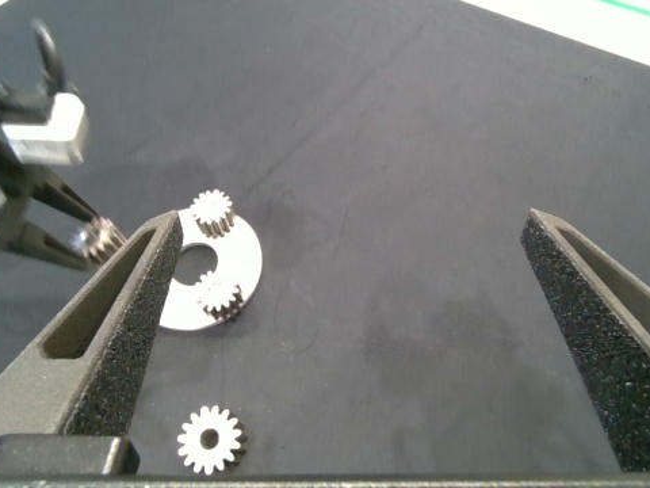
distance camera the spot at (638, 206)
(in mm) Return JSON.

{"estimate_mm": 473}

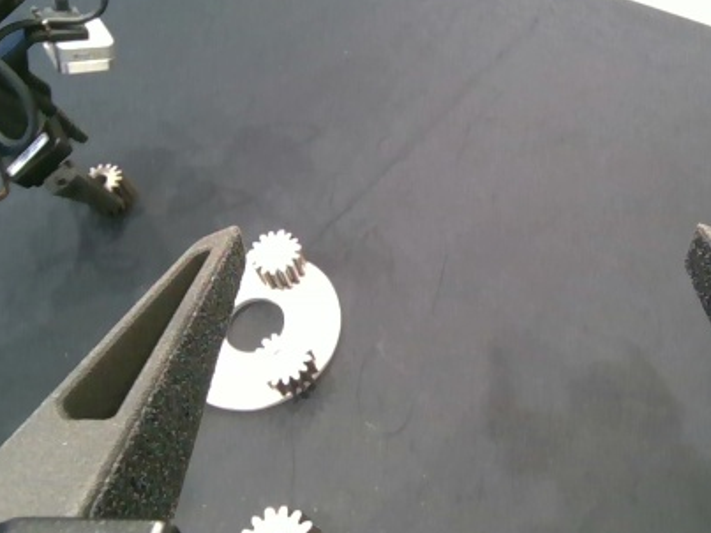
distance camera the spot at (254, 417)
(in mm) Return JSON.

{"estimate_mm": 436}

